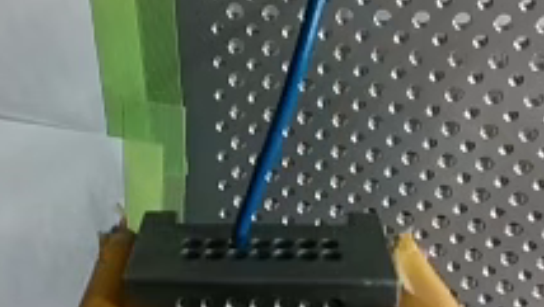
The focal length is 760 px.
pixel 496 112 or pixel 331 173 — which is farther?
pixel 331 173

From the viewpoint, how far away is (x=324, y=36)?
1.362 ft

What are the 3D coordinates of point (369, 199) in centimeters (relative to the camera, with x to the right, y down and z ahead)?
(5.8, 2.7, 45.2)

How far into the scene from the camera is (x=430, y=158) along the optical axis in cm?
43.3

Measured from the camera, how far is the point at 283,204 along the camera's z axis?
465mm

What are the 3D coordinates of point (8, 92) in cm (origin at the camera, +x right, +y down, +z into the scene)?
(-16.4, -3.8, 47.4)

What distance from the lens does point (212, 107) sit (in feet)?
1.464

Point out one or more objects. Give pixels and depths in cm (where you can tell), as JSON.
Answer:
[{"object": "dark connector", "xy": [260, 257]}, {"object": "blue cable", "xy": [301, 57]}, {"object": "worktop", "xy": [532, 143], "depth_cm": 41.7}]

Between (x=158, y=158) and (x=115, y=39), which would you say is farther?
(x=158, y=158)

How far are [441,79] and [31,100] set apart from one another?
247mm

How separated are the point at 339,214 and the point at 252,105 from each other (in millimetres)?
86

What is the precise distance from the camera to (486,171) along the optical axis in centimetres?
43.0

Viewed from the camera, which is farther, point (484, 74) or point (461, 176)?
point (461, 176)

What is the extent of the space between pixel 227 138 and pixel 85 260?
0.148m

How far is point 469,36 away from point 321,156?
0.106m

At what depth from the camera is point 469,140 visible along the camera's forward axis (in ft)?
1.396

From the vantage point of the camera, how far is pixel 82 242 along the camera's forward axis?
1.691 feet

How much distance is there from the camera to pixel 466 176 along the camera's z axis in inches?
17.16
